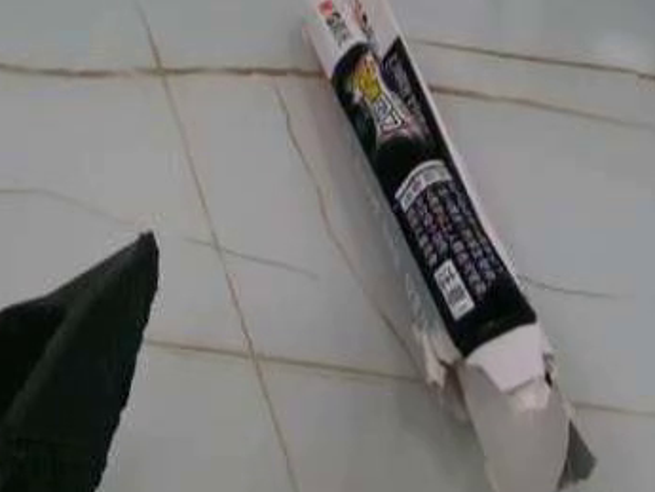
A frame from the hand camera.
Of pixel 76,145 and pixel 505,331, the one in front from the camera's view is pixel 505,331.
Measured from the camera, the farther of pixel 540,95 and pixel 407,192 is pixel 540,95.
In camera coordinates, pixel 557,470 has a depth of 14 centimetres.
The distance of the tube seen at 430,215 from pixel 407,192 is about 1 centimetre.
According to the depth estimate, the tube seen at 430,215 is 18 centimetres from the camera.
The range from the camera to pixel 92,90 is 26 centimetres.
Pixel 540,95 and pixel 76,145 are 19 centimetres apart.
